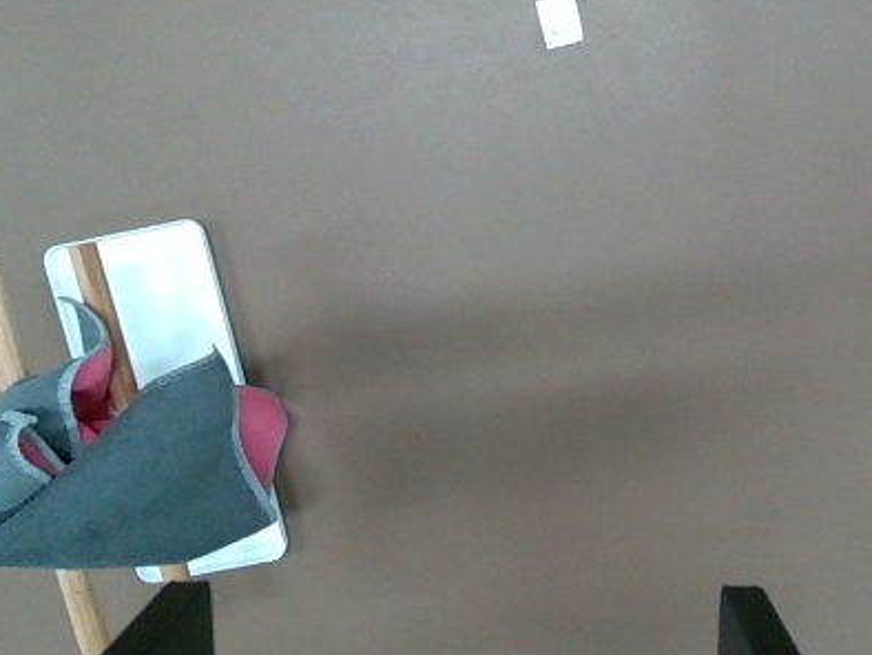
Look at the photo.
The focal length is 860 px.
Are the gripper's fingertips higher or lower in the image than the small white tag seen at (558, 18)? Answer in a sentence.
The gripper's fingertips are lower in the image.
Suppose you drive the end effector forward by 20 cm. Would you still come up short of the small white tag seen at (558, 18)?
Yes.
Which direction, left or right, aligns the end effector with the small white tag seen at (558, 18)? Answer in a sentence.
Compared with the jaws, the small white tag seen at (558, 18) is off to the right.
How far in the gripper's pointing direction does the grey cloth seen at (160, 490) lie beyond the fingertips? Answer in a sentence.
The forward distance from the fingertips along the tool axis to the grey cloth seen at (160, 490) is 26.1 cm.
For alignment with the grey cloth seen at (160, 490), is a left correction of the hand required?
Yes.
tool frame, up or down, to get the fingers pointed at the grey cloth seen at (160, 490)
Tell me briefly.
Go down.
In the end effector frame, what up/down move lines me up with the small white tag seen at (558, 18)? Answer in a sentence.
To line the gripper up with the small white tag seen at (558, 18) in its own frame, it must move 19.2 cm up.
